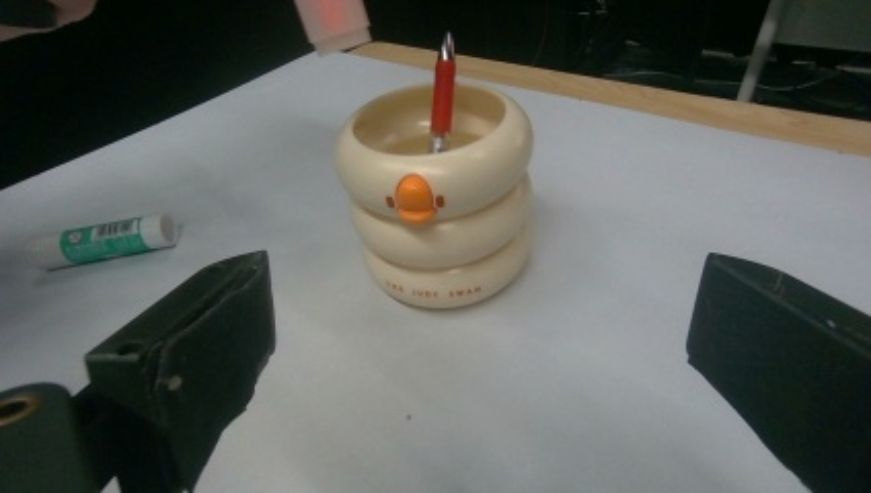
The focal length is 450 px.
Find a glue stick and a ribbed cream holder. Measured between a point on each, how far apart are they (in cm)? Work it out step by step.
Glue stick: at (101, 241), depth ≈ 31.6 cm
Ribbed cream holder: at (442, 204), depth ≈ 19.7 cm
Gap in the image plane ≈ 24.1 cm
Depth gap = 31.6 − 19.7 = 11.9 cm
Straight-line distance = √(gap in the image plane² + depth gap²) = √(24.1² + 11.9²) = 26.9 cm
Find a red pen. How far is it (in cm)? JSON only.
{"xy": [446, 66], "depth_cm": 24.1}
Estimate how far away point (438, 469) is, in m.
0.193
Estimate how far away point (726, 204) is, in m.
0.295
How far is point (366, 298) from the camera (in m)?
0.272
